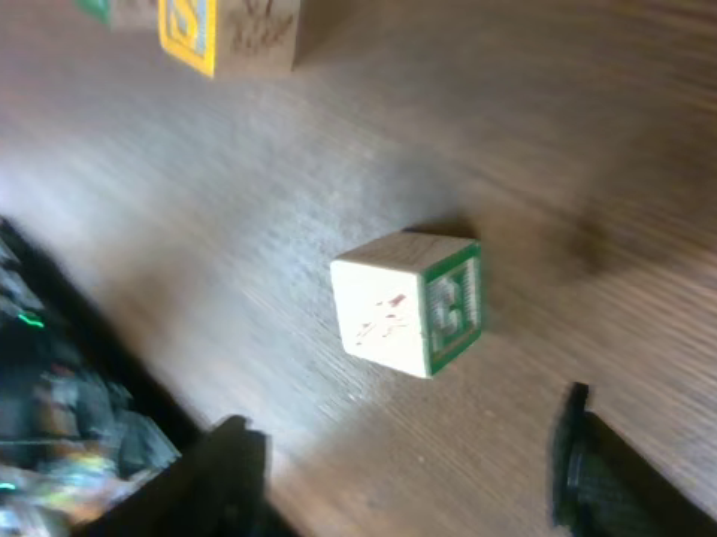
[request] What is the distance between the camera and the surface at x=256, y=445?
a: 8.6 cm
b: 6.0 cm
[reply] a: 8.6 cm
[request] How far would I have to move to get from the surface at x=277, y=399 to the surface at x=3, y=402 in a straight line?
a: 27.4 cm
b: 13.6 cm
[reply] a: 27.4 cm
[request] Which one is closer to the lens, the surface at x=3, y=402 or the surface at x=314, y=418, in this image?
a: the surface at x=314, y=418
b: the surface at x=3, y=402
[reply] a: the surface at x=314, y=418
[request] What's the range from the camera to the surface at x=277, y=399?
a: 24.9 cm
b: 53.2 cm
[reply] a: 24.9 cm
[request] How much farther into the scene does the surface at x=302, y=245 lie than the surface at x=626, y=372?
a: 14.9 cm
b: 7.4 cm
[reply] b: 7.4 cm
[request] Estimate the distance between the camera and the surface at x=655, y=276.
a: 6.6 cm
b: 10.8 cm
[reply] b: 10.8 cm
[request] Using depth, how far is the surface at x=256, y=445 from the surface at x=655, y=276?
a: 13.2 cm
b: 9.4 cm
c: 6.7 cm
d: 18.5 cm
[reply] b: 9.4 cm
